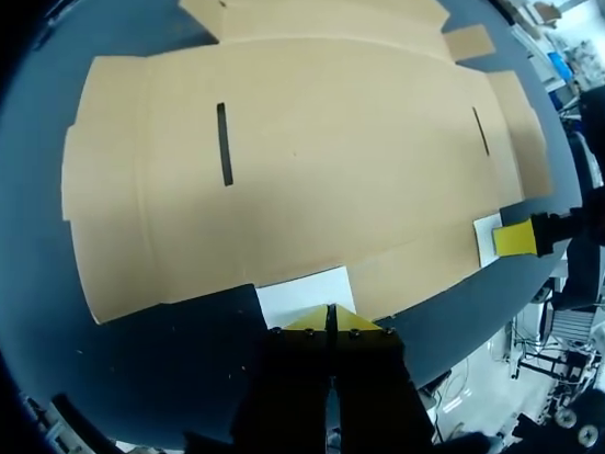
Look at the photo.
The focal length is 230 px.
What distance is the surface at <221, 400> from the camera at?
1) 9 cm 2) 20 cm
1
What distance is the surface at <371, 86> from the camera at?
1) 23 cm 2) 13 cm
2
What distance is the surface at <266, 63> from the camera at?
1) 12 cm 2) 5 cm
1
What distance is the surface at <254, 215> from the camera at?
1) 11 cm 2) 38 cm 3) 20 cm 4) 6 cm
1
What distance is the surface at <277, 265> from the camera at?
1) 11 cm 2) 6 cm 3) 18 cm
1
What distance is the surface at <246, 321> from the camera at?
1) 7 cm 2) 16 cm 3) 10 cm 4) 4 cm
3
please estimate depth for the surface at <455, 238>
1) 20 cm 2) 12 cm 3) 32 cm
2
